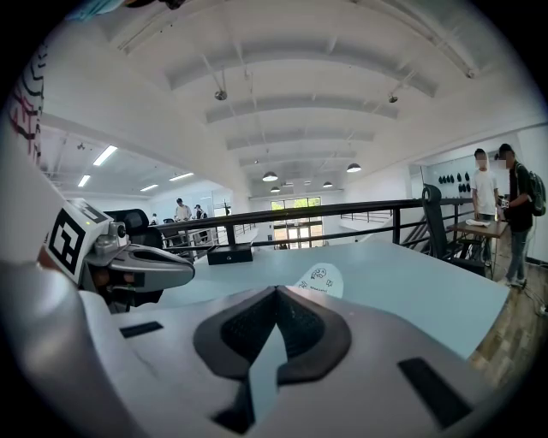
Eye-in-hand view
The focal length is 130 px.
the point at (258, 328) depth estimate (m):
0.08
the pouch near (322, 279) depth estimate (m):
0.34
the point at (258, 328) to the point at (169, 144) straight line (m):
3.75
